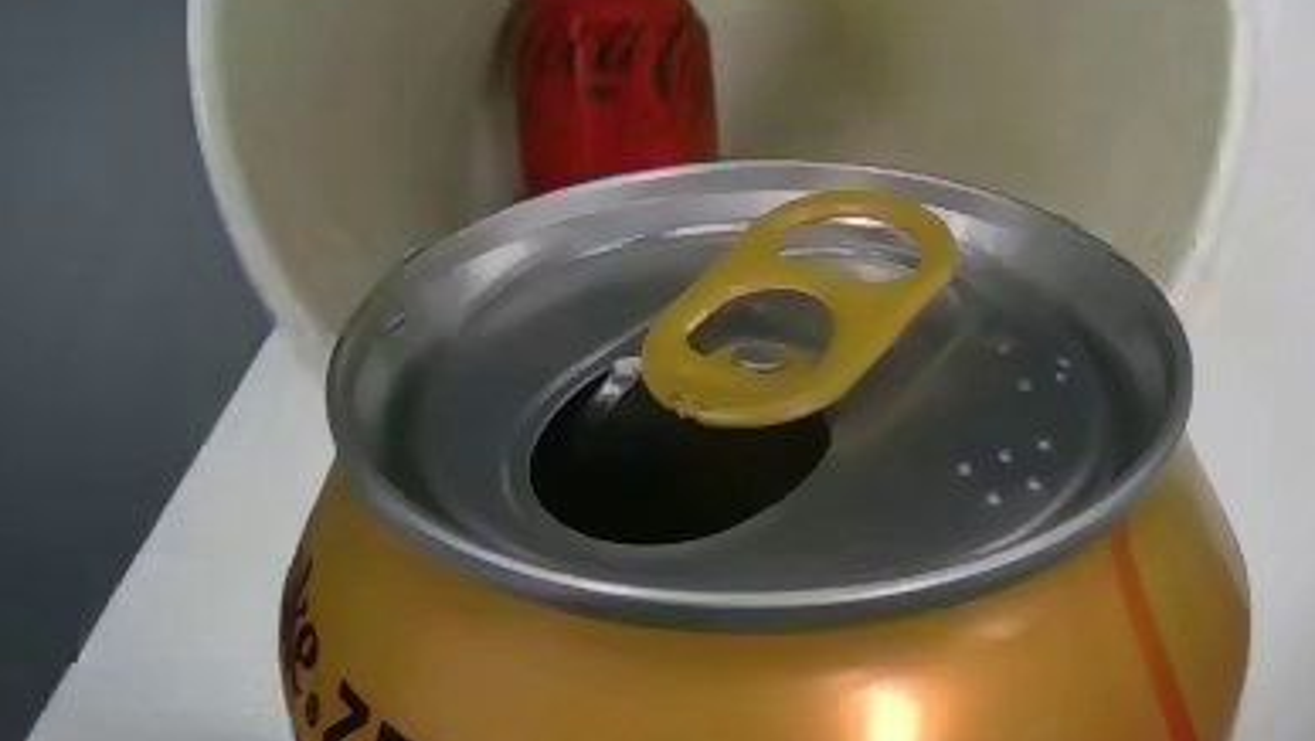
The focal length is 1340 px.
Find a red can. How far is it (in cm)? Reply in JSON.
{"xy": [589, 69], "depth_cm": 41.3}
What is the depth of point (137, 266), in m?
1.232
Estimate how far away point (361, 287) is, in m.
0.279
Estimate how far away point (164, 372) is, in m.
1.237
